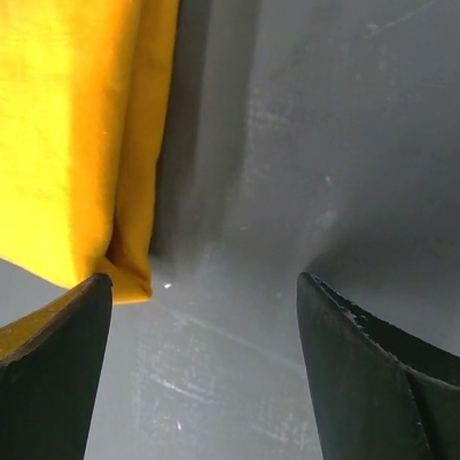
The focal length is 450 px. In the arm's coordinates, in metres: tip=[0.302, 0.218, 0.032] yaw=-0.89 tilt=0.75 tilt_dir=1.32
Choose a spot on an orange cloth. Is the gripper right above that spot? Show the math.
Orange cloth: pixel (9, 65)
Spot straight below the gripper: (228, 264)
Gap right in the picture ≈ -0.049 m
Gap up in the picture ≈ 0.068 m
Picture right, in the arm's axes = (cos(yaw), sin(yaw)) = (cos(-0.89), sin(-0.89)) = (0.629, -0.777)
Picture up, in the arm's axes = (-sin(yaw), cos(yaw)) = (0.777, 0.629)
Move = gap right × picture right + gap up × picture up = -0.049 × (0.629, -0.777) + 0.068 × (0.777, 0.629) = (0.022, 0.081) m
New position = tip + move = (0.302, 0.218) + (0.022, 0.081) = (0.324, 0.299) m
Distance to move = √(0.022² + 0.081²) = 0.084 m
Lined up (within 0.02 m)? 0.084 ≥ 0.02, so no
